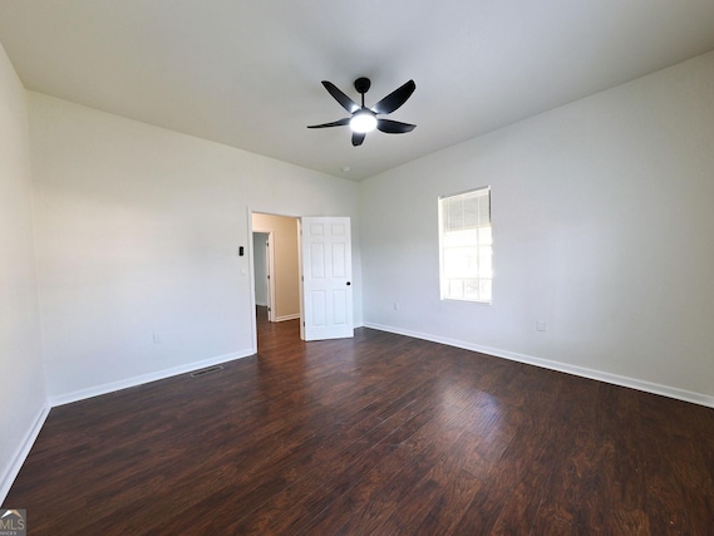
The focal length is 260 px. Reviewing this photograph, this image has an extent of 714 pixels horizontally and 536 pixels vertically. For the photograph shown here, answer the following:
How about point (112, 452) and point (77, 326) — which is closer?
point (112, 452)

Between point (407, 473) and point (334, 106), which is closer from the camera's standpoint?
point (407, 473)

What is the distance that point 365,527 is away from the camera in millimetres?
1294

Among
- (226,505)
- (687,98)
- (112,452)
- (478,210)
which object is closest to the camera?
(226,505)

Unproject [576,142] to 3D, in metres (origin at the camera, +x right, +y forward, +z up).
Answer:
(2.32, 2.90, 1.33)

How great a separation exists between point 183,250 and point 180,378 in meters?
1.53

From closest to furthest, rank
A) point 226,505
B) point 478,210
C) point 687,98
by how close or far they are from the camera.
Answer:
point 226,505, point 687,98, point 478,210

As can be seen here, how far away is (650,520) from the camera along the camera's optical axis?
1.36 m

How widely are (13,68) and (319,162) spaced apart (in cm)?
312

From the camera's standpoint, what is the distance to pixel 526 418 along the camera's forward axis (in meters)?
2.19

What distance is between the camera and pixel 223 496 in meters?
1.47

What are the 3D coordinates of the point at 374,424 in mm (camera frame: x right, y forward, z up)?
(130, 2114, -1255)

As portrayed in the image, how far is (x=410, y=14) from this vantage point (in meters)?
1.78

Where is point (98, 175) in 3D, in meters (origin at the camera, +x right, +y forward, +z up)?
(-2.71, 2.65, 0.97)

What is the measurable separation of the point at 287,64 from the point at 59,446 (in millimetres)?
3429

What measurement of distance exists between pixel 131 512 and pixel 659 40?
476 centimetres

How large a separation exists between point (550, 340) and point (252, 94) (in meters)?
4.15

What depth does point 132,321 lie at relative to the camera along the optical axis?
2838 mm

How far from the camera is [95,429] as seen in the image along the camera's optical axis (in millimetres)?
2060

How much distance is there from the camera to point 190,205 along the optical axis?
3.26m

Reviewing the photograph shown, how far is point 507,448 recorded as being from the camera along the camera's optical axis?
1855 mm

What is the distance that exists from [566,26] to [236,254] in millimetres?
3965
